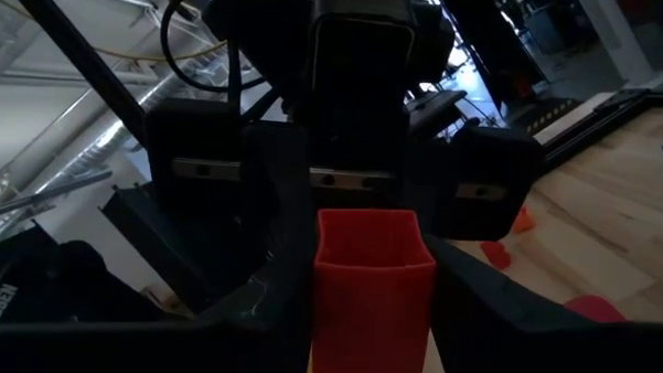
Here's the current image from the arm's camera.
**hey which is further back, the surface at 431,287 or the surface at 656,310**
surface at 656,310

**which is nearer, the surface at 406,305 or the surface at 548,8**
surface at 406,305

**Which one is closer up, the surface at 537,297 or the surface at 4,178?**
surface at 537,297

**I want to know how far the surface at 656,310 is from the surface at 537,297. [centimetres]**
35.8

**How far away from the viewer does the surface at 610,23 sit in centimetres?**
253.3

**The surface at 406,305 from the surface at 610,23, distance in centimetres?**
338.3

